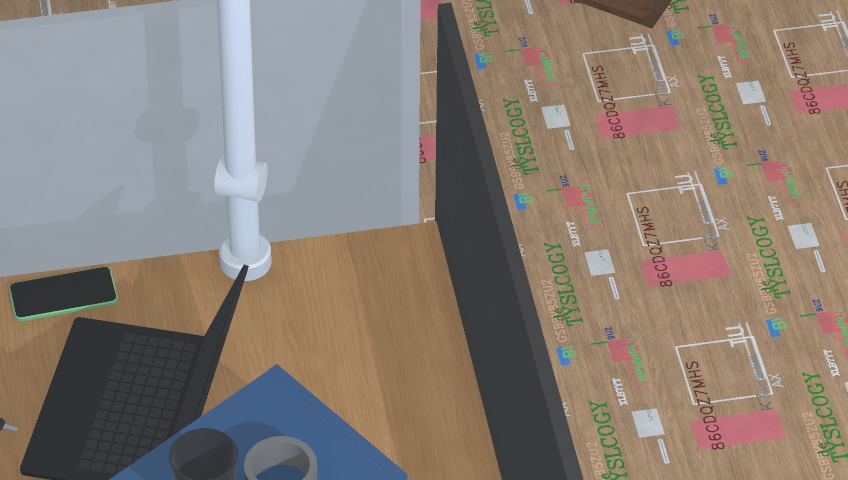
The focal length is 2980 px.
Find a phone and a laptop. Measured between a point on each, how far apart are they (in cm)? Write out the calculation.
Phone: at (63, 293), depth: about 452.3 cm
Laptop: at (123, 394), depth: about 438.2 cm
Gap across the image: about 18.0 cm
Depth gap = 452.3 - 438.2 = 14.1 cm
Distance = sqrt(gap across the image^2 + depth gap^2) = sqrt(18.0^2 + 14.1^2) = 22.9 cm
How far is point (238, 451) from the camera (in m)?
3.94
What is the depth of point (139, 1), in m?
5.96
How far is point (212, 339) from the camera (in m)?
4.32
